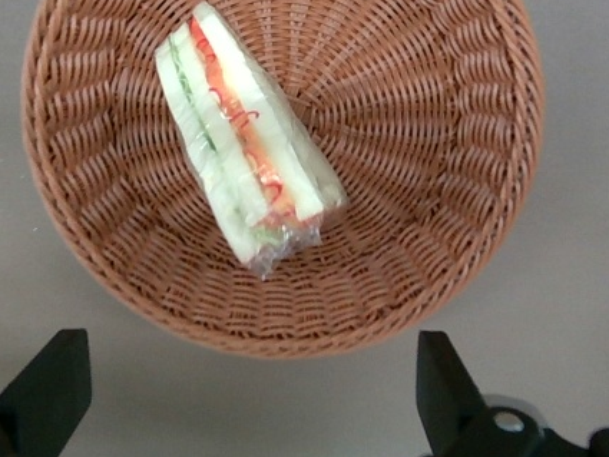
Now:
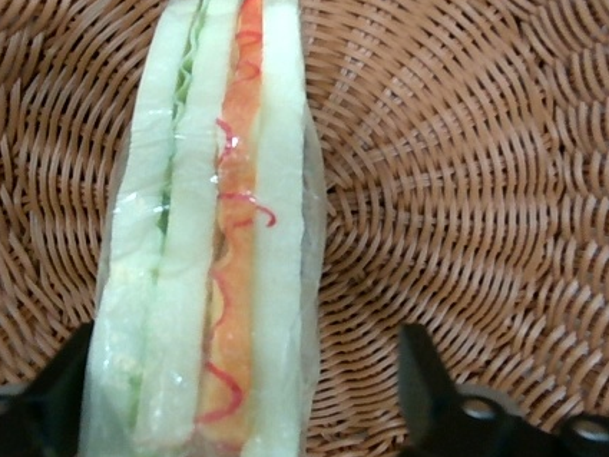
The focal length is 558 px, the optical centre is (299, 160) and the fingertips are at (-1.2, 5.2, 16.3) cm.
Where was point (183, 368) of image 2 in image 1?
[252, 191]
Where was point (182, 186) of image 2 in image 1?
[211, 125]
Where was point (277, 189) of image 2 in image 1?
[252, 100]
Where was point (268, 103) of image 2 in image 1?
[226, 66]
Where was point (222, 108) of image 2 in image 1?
[208, 82]
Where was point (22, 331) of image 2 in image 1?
[194, 272]
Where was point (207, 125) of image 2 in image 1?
[205, 94]
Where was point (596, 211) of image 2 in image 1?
[470, 64]
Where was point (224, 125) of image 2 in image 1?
[213, 89]
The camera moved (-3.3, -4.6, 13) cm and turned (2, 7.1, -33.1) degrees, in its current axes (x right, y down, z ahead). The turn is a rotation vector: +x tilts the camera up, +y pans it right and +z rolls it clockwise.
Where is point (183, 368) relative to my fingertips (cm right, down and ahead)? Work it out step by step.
Same point in image 1: (252, 191)
Lens distortion: small
Without the rotation = (252, 191) rotated by (-2, -7.1, 33.1) degrees = (170, 159)
Disparity in y = 159 - 368 = -209 px
Pixels from centre = 159 - 160 = -1 px
Depth = (focal length · move down - pixels from centre · move ahead) / disparity = (558 · (-4.6) - (-1) · 13) / (-209) = (-2566.8 - (-13)) / (-209) = -2553.8 / (-209) = 12.2 cm
Right of the camera = (x - centre x) · depth / focal length = (183 - 299) · 12.2 / 558 = -2.5 cm
Down from the camera = (y - centre y) · depth / focal length = (368 - 160) · 12.2 / 558 = 4.5 cm
From the fingertips = (right, down, depth) - fingertips = (-2.5, 4.5, 12.2) - (-1.2, 5.2, 16.3) = (-1.3, -0.7, -4.1) cm
Would the fingertips close on that exact spot? maybe
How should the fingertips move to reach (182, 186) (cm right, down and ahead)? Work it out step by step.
Same point in image 1: (211, 125)
Lens distortion: small
Without the rotation = (211, 125) rotated by (-2, -7.1, 33.1) degrees = (172, 80)
Disparity in y = 80 - 186 = -106 px
Pixels from centre = 80 - 160 = -80 px
Depth = (focal length · move down - pixels from centre · move ahead) / disparity = (558 · (-4.6) - (-80) · 13) / (-106) = (-2566.8 - (-1040)) / (-106) = -1526.8 / (-106) = 14.4 cm
Right of the camera = (x - centre x) · depth / focal length = (182 - 299) · 14.4 / 558 = -3.0 cm
Down from the camera = (y - centre y) · depth / focal length = (186 - 160) · 14.4 / 558 = 0.7 cm
From the fingertips = (right, down, depth) - fingertips = (-3.0, 0.7, 14.4) - (-1.2, 5.2, 16.3) = (-1.8, -4.5, -1.9) cm
Would the fingertips close on that exact spot? no
